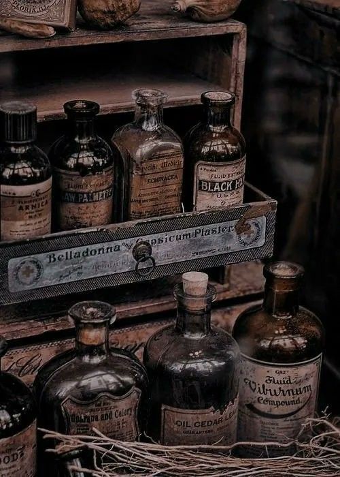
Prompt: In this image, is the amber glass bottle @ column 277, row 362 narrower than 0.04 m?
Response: No

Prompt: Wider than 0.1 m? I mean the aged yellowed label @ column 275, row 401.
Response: No

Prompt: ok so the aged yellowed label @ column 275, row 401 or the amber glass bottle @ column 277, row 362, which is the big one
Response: amber glass bottle

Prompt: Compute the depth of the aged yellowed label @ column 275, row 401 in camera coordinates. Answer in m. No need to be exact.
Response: 1.4

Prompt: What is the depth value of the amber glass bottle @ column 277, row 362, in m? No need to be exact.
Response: 1.4

